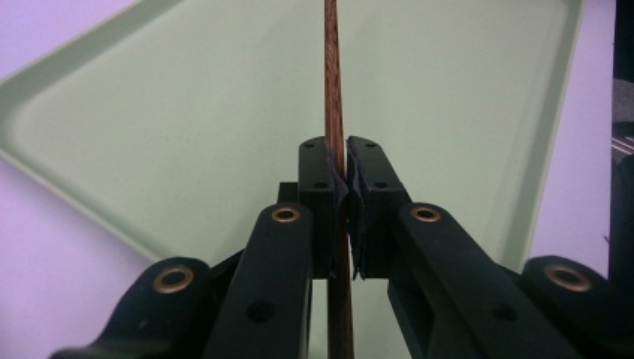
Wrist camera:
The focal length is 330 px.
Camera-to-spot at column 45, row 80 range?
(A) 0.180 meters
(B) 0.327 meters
A
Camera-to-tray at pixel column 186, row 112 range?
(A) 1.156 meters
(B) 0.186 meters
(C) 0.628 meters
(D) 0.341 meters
B
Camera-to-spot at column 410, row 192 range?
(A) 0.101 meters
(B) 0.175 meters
B
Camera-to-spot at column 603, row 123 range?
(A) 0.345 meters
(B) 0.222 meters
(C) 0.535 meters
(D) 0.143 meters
B
